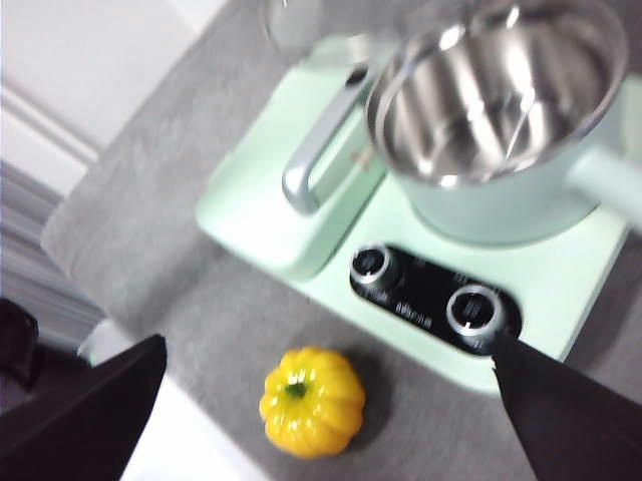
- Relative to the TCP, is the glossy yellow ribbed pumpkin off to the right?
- no
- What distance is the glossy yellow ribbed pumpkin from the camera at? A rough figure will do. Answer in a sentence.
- The image puts the glossy yellow ribbed pumpkin at a depth of 33 centimeters.
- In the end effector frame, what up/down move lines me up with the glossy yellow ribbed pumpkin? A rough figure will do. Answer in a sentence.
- On the wrist cam picture, the glossy yellow ribbed pumpkin is away from where the fingers aim, vertically, by 16 centimeters down.
